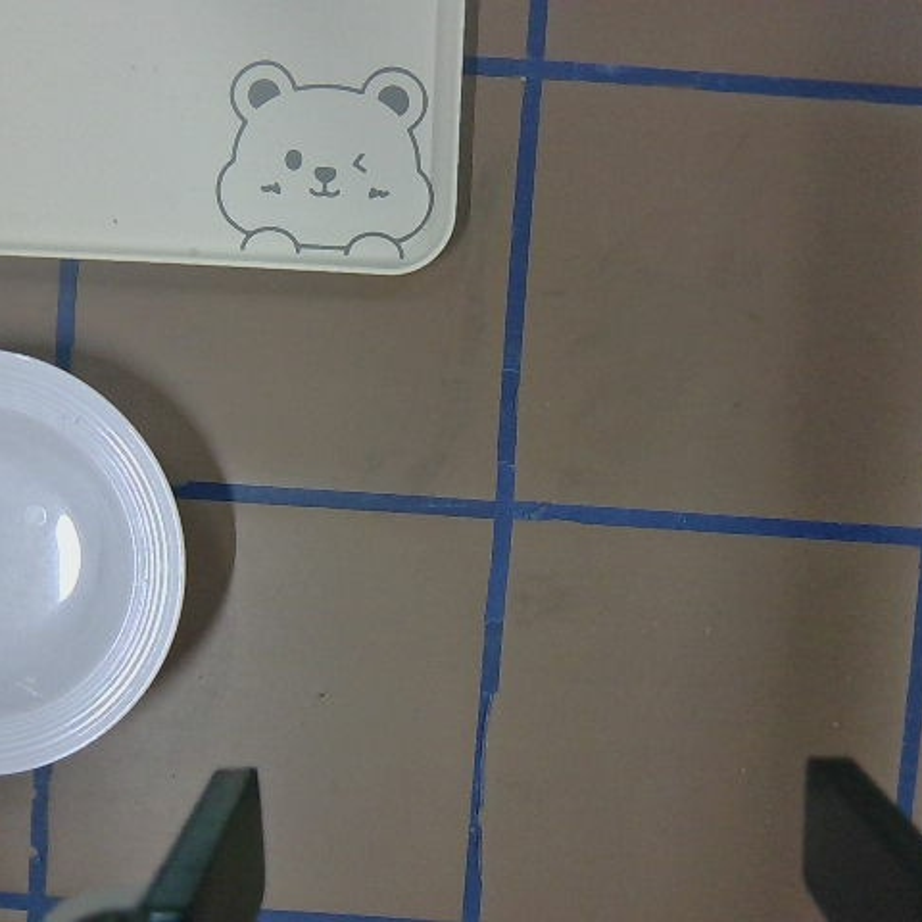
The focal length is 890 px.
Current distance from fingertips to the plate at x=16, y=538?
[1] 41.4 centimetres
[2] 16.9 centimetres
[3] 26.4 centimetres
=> 1
